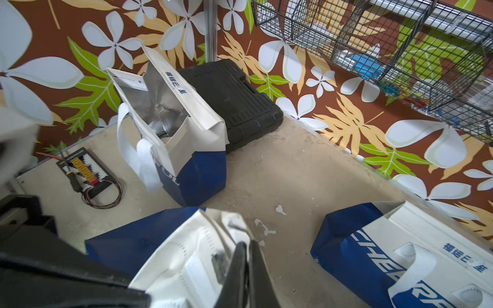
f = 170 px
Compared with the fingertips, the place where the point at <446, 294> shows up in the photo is lower.
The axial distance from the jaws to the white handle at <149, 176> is 19 cm.
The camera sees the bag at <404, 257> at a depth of 26 cm.
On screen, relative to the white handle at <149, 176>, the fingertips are lower.
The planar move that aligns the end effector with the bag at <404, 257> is 24 cm right and 16 cm down.
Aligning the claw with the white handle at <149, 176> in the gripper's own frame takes 17 cm left and 8 cm down.
